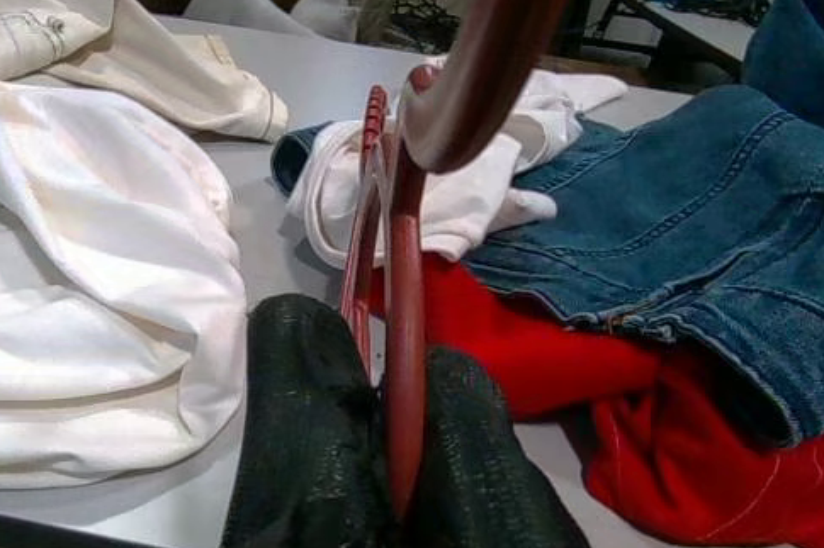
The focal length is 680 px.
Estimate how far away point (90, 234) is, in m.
0.28
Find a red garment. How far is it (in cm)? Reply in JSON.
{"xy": [673, 469], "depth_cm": 23.4}
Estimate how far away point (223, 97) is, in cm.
49.5
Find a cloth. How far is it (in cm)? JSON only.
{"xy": [469, 202], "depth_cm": 29.5}
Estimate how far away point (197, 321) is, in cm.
25.3
